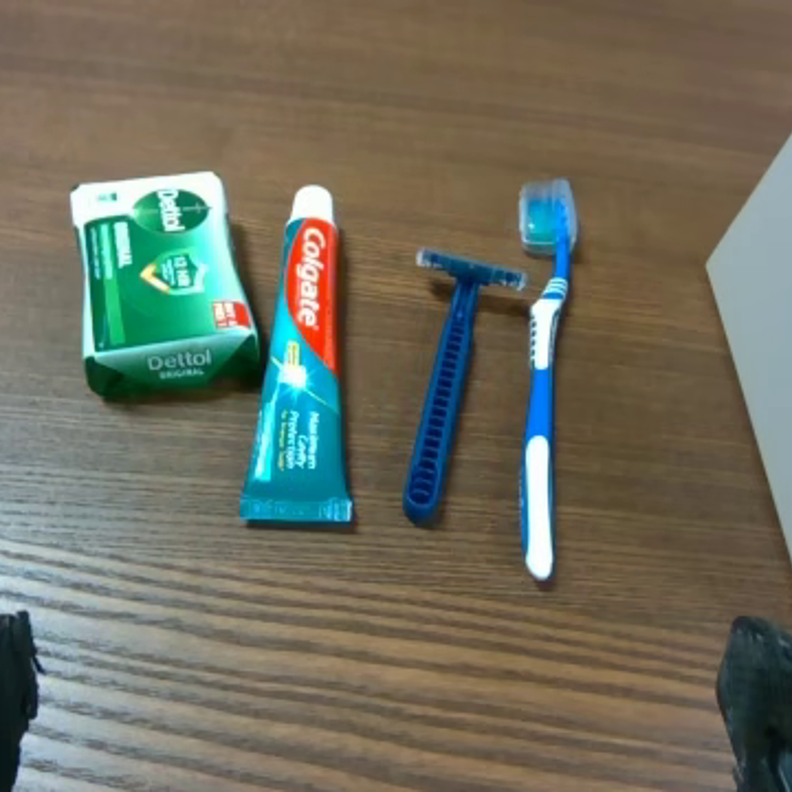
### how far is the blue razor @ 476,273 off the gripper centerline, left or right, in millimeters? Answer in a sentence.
The left/right displacement of the blue razor @ 476,273 relative to the tool tip is 37 mm right.

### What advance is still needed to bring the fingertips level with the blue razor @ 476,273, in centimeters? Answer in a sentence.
In the gripper's forward direction, the gap from the tips to the blue razor @ 476,273 measures 20.6 cm.

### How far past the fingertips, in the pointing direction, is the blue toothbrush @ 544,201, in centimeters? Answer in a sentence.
The blue toothbrush @ 544,201 lies ahead of the gripper tips, along the gripper axis, by 25.7 cm.

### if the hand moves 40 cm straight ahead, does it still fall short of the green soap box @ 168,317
Nope.

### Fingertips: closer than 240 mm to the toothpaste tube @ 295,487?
Yep.

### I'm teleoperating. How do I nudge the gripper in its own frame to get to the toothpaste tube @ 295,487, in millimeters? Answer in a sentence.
The fingertips will meet the toothpaste tube @ 295,487 after a gripper-frame move of 27 mm left, 52 mm down and 119 mm forward.

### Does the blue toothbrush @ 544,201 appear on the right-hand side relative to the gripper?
Yep.

